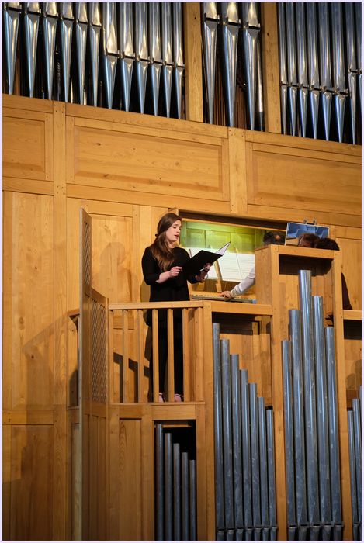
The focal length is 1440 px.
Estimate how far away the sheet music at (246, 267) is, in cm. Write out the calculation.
Edge pixels: (239, 253), (242, 280)
Actual size ~ 24.3 cm
Apparent size = sqrt((242 - 239)**2 + (280 - 253)**2) = 27 px
Distance = focal length * actual size / apparent size = 1440 * 24.3 / 27 = 1296.0 cm
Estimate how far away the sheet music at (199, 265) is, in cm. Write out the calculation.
Edge pixels: (185, 277), (215, 252)
Actual size ~ 33.4 cm
Apparent size = sqrt((215 - 185)**2 + (277 - 252)**2) = 39 px
Distance = focal length * actual size / apparent size = 1440 * 33.4 / 39 = 1233.2 cm
